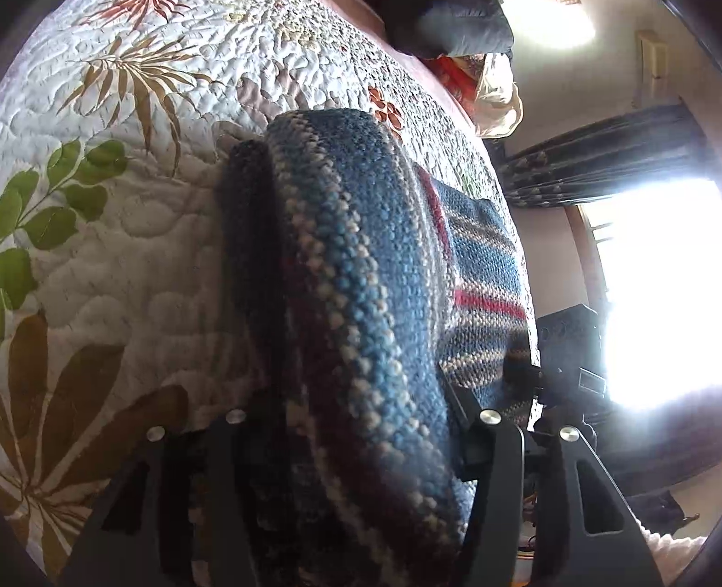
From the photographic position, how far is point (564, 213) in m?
1.972

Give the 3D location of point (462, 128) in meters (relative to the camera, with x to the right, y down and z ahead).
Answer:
(0.237, -0.388, 0.549)

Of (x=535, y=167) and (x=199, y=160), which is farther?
(x=535, y=167)

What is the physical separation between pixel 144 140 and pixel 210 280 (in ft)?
0.220

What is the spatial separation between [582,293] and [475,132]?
2.000m

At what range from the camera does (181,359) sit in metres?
0.079

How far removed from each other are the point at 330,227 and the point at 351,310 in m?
0.020

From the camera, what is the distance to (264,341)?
9.6 cm

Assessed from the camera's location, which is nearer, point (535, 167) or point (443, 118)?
point (443, 118)

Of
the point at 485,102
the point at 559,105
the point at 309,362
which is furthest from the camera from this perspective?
the point at 559,105

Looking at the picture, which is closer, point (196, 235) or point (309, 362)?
point (309, 362)

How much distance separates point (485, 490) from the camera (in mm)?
48

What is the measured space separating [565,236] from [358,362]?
266.7 cm

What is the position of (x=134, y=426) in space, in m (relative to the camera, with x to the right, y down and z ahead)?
(-0.073, 0.042, 0.061)

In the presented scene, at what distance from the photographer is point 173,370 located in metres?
0.076

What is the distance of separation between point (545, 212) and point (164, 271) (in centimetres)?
276.2

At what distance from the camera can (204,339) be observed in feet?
0.285

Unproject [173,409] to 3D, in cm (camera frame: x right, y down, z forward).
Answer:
(-6.3, 3.9, 7.4)

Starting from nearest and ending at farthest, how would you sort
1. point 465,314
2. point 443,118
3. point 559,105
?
1. point 465,314
2. point 443,118
3. point 559,105

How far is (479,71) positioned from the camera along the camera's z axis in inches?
21.55

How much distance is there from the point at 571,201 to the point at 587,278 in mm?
681

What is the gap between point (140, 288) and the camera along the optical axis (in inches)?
2.83

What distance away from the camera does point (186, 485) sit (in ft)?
0.171
